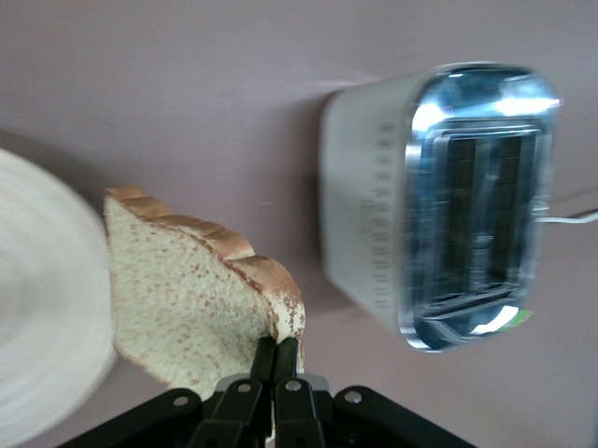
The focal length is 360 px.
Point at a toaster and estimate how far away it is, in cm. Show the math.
Pixel: (436, 165)
Endpoints: (414, 347), (445, 65)
Apparent size = √((445 − 414)² + (347 − 65)²) = 284 px
Physical size ≈ 23.1 cm
Distance = focal length × physical size / apparent size = 360 × 23.1 / 284 = 29.3 cm
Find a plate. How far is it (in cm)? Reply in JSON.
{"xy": [57, 354], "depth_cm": 35.2}
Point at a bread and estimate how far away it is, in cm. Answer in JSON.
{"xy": [196, 298], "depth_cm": 17.7}
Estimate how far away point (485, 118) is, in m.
0.278
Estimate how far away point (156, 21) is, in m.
0.339
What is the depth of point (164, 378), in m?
0.198
